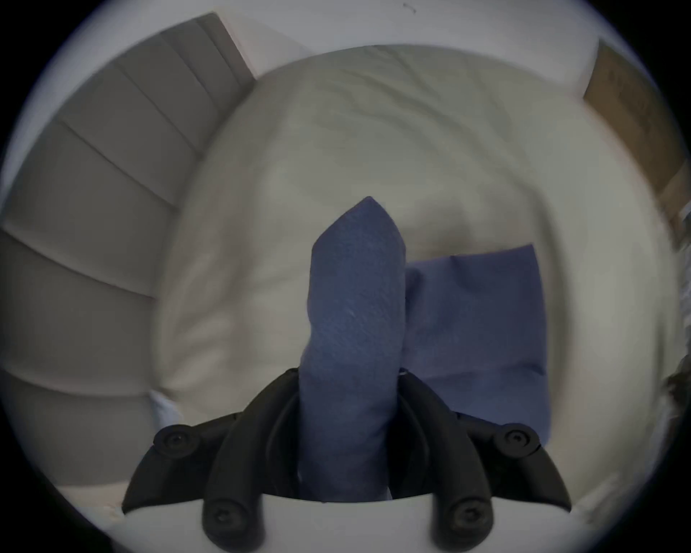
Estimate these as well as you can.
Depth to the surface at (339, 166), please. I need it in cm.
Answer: 23.1 centimeters
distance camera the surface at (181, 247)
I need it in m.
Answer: 0.288 meters
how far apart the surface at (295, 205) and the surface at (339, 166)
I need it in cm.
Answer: 7.3 centimeters
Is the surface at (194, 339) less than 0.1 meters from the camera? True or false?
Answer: false
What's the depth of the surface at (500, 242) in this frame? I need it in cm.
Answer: 15.9 centimeters
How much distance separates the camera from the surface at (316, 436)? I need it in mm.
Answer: 70 millimeters
